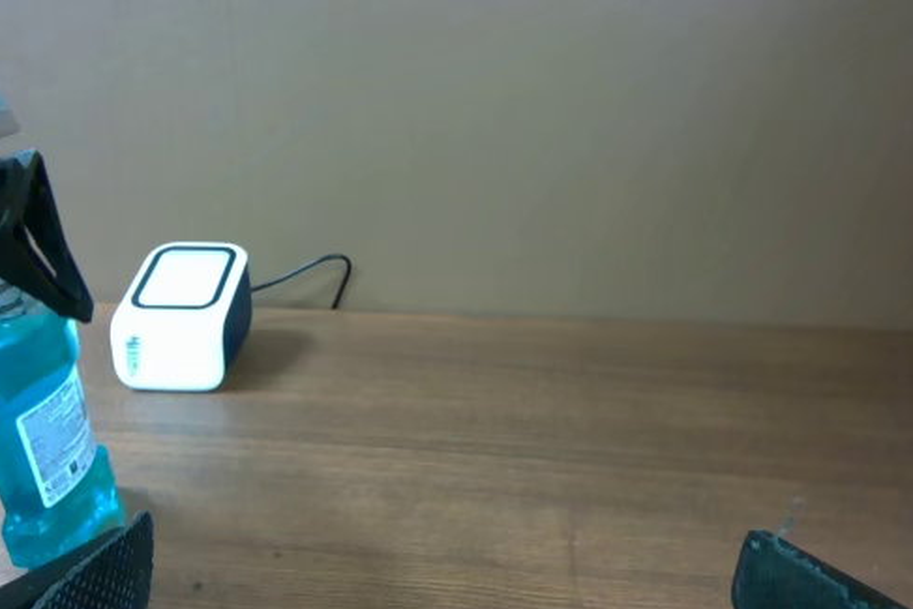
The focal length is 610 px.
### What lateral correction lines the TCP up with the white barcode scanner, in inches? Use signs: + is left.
8.0

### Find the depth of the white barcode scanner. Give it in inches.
18.7

